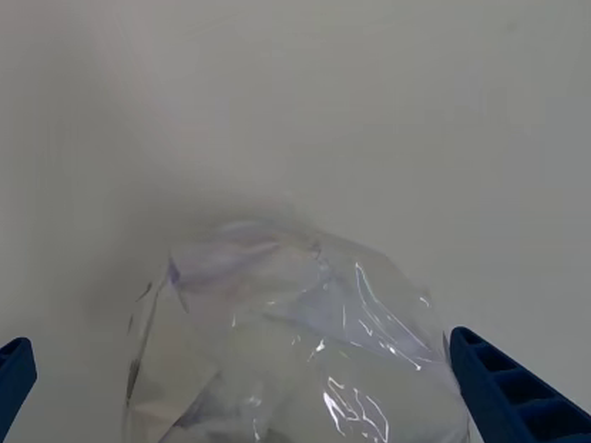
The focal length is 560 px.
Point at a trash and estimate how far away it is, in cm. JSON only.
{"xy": [292, 418], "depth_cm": 8.9}
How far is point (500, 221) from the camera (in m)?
0.162
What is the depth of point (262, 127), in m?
0.169
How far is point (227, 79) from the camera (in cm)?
17.3
